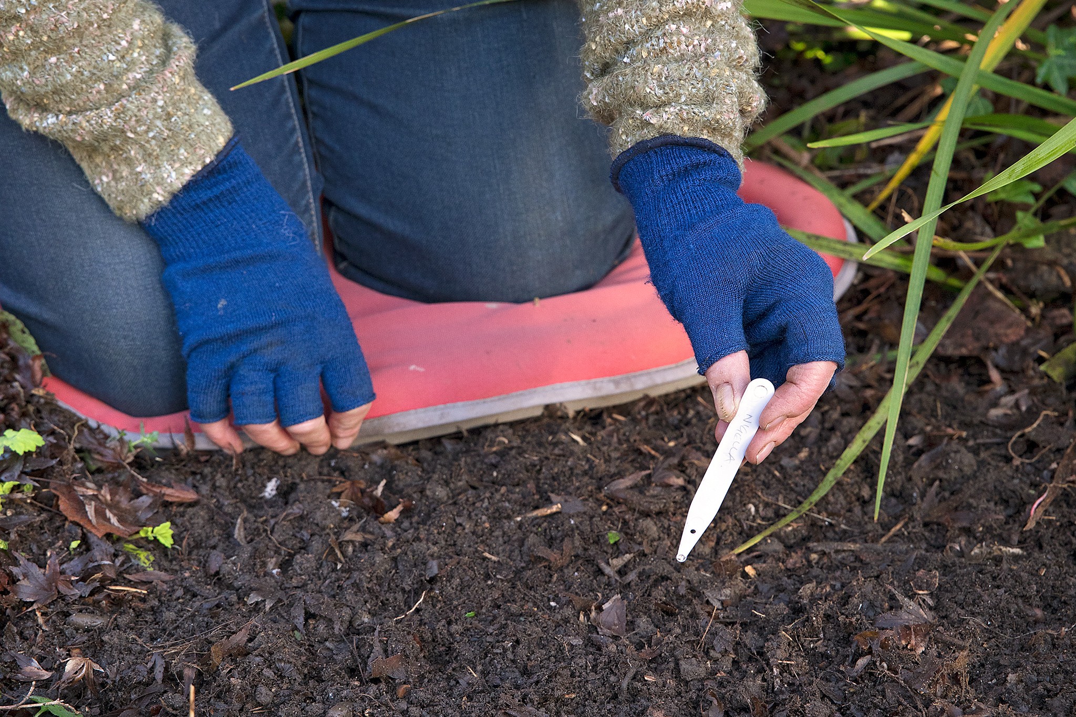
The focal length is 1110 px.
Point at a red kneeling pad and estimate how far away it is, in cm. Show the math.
Location: (517, 343)
Edges: (71, 407), (852, 240)
Apparent size = √((852 - 71)² + (407 - 240)²) = 799 px
True size ≈ 49.5 cm
Depth = focal length · true size / apparent size = 1110 · 49.5 / 799 = 68.8 cm
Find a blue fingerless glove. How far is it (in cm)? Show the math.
Location: (254, 301)
Edges: (200, 172), (303, 419)
Apparent size = √((303 - 200)² + (419 - 172)²) = 268 px
True size ≈ 14.8 cm
Depth = focal length · true size / apparent size = 1110 · 14.8 / 268 = 61.3 cm
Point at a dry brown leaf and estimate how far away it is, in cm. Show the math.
Location: (103, 507)
Edges: (51, 489), (148, 517)
Apparent size = √((148 - 51)² + (517 - 489)²) = 101 px
True size ≈ 5.3 cm
Depth = focal length · true size / apparent size = 1110 · 5.3 / 101 = 58.2 cm
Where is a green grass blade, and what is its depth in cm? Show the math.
Location: (878, 412)
Edges: (743, 551), (1003, 244)
Apparent size = √((1003 - 743)² + (551 - 244)²) = 402 px
True size ≈ 22.3 cm
Depth = focal length · true size / apparent size = 1110 · 22.3 / 402 = 61.6 cm
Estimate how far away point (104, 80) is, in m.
0.569
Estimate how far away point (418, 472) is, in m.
0.645
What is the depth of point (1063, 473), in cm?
61.5
